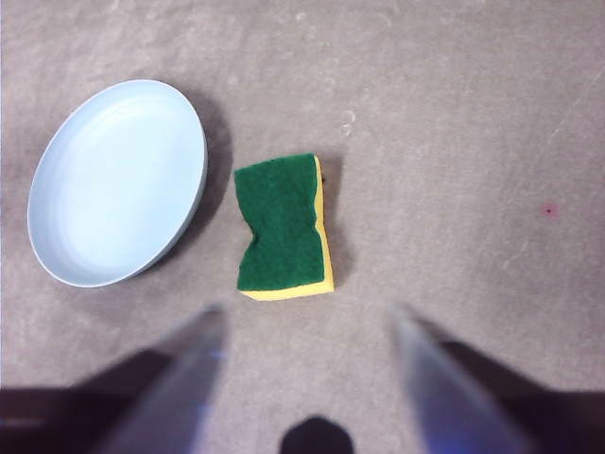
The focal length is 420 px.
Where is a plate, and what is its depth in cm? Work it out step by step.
Location: (116, 189)
Edges: (68, 283), (167, 85)
Apparent size = √((167 − 68)² + (283 − 85)²) = 221 px
Actual size ≈ 19.8 cm
Depth = focal length × actual size ÷ apparent size = 420 × 19.8 ÷ 221 = 37.6 cm
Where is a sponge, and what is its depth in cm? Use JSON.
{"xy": [285, 264], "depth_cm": 29.5}
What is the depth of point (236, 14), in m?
0.43
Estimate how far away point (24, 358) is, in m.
0.40
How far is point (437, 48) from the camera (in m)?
0.34
